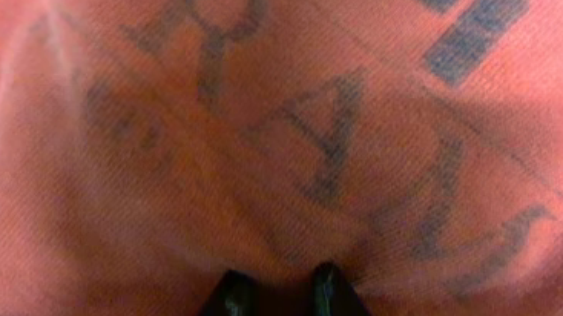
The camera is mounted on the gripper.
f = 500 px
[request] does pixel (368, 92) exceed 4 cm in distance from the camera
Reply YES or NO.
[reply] YES.
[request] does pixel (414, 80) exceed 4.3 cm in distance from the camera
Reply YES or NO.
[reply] YES.
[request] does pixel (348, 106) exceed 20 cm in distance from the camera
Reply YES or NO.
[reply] NO.
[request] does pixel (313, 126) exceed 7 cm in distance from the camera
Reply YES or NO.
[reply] YES.
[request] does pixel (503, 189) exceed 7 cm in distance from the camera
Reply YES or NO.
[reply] YES.
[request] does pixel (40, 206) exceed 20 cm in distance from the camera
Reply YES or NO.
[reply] NO.
